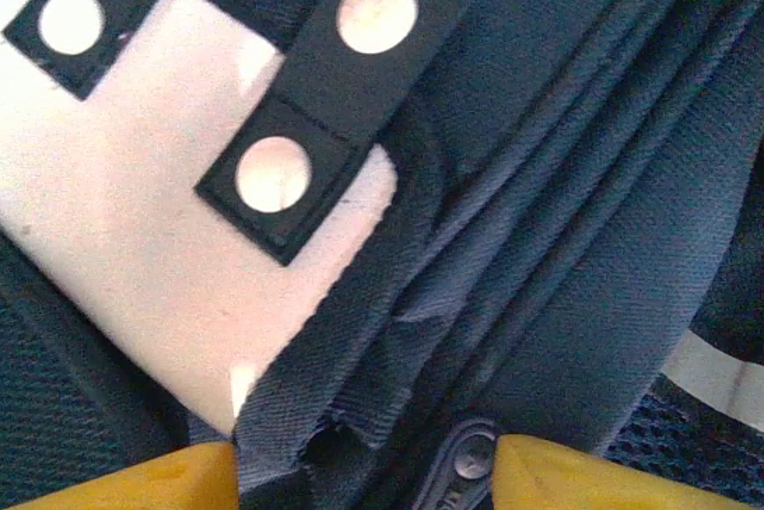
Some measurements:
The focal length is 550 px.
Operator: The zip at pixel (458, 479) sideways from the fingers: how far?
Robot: right 1.5 cm
